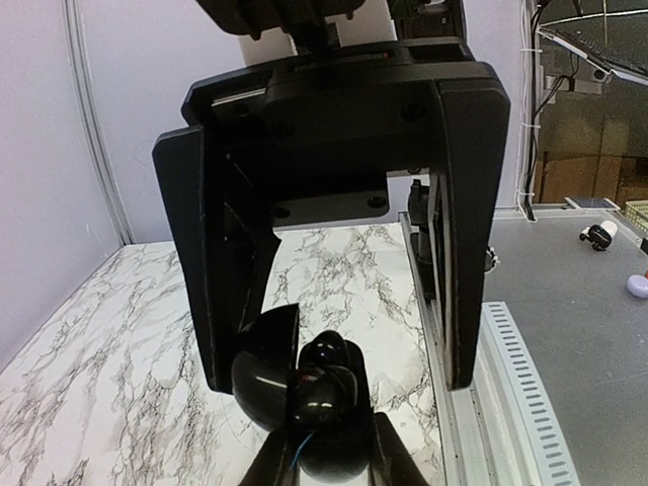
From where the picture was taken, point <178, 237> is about 8.9 centimeters away.
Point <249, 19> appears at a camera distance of 6.2 centimeters.
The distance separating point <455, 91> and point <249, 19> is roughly 5.3 centimeters.
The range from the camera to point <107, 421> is 32.3 centimeters.
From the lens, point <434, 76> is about 8.2 centimeters away.
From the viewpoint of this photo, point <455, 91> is 7.7 centimeters away.
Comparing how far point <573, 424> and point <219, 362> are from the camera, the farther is point <573, 424>.
